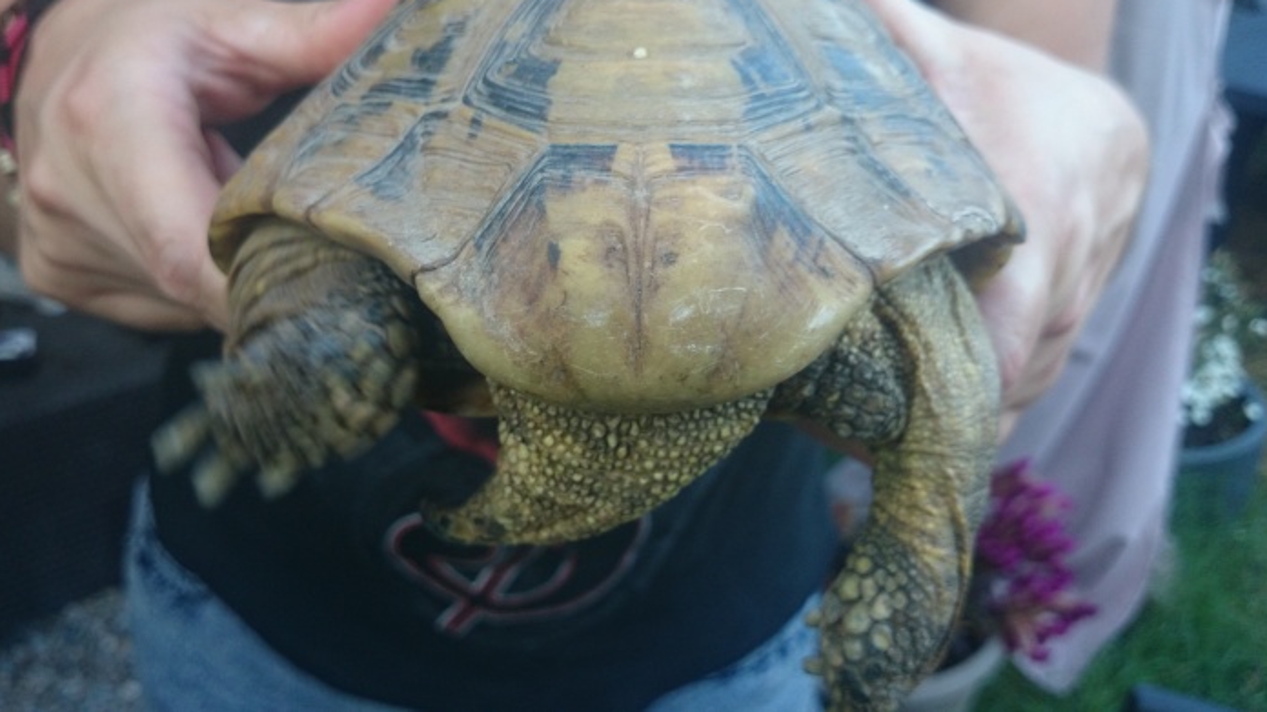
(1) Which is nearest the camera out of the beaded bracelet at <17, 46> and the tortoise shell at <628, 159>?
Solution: The tortoise shell is closest.
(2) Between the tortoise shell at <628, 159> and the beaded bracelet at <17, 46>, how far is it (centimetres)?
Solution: Best guess: 17.6 cm.
